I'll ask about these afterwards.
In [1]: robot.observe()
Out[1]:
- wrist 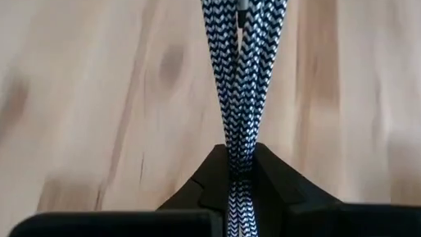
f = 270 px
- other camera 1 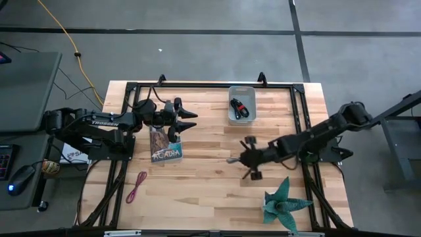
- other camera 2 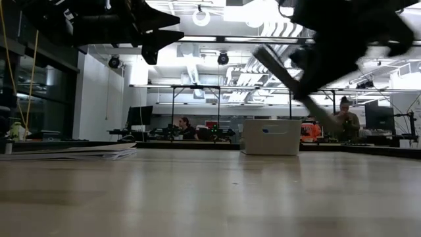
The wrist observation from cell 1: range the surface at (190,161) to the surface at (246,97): 0.131m
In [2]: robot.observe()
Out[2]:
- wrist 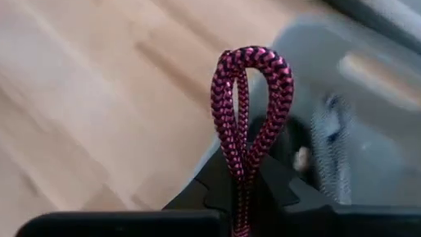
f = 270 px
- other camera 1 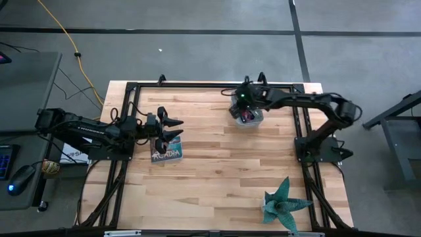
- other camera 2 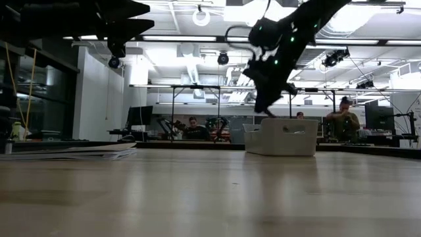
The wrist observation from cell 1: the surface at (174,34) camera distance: 0.227m
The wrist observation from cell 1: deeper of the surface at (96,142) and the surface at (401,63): the surface at (401,63)
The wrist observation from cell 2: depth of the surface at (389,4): 0.234m
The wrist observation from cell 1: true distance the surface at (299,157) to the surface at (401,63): 0.154m
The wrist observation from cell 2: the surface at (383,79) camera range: 0.219m
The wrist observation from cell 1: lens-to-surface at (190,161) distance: 0.201m
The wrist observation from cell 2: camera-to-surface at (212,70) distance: 0.228m
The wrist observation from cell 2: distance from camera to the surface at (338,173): 0.198m
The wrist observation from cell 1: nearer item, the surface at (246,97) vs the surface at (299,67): the surface at (246,97)
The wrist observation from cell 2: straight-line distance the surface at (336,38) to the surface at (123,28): 0.191m
